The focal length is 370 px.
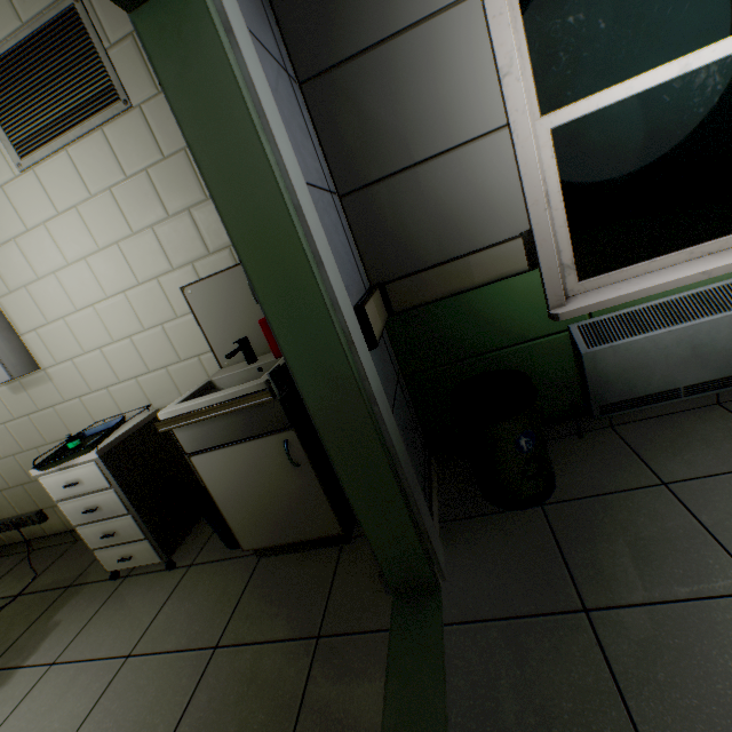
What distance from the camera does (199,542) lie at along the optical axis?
7.79 ft

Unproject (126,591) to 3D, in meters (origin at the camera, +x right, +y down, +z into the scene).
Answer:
(-1.42, 1.34, 2.18)

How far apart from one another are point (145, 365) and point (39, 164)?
120 cm

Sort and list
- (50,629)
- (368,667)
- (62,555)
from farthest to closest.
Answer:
1. (62,555)
2. (50,629)
3. (368,667)

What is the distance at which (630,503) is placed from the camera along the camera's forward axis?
1532mm

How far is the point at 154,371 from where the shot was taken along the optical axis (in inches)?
91.9

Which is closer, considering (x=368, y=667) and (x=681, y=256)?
(x=368, y=667)

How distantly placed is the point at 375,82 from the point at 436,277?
35.2 inches

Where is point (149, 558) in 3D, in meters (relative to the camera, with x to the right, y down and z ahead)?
(-1.29, 1.14, 2.17)

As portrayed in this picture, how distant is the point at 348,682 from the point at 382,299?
1.60 metres

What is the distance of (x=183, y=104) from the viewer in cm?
97

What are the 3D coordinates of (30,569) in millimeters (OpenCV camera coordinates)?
(-2617, 1583, 2854)

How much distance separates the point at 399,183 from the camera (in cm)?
175

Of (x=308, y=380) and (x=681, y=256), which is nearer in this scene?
(x=308, y=380)

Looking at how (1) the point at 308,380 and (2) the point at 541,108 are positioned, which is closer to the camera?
(1) the point at 308,380

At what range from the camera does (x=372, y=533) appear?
55.1 inches

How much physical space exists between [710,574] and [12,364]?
3.59 m

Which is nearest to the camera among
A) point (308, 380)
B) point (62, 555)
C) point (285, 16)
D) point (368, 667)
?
point (308, 380)

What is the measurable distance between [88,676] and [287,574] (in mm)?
987

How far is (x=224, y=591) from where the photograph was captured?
1.89m

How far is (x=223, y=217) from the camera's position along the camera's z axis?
3.48 feet

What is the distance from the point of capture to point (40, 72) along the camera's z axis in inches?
70.7

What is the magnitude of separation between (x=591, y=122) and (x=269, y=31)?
4.73 feet
